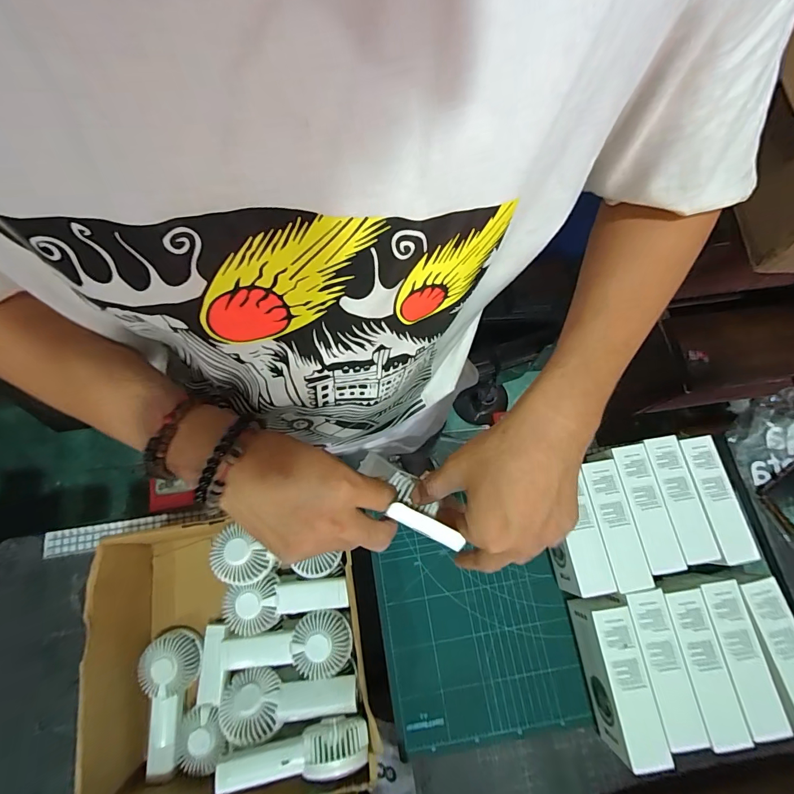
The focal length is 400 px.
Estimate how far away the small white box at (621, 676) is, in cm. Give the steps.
Edges: (592, 599), (645, 775)
Real size ≈ 20.3 cm
Size in the image = √((645 − 592)² + (775 − 599)²) = 184 px
Distance from the camera = focal length × real size ÷ size in the image = 400 × 20.3 ÷ 184 = 44.1 cm
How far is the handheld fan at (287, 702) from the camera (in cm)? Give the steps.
Edges: (217, 716), (355, 678)
Real size ≈ 15.0 cm
Size in the image = √((355 − 217)² + (716 − 678)²) = 143 px
Distance from the camera = focal length × real size ÷ size in the image = 400 × 15.0 ÷ 143 = 42.0 cm
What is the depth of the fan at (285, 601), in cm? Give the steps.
Edges: (222, 616), (346, 584)
Real size ≈ 14.4 cm
Size in the image = √((346 − 222)² + (616 − 584)²) = 128 px
Distance from the camera = focal length × real size ÷ size in the image = 400 × 14.4 ÷ 128 = 45.0 cm
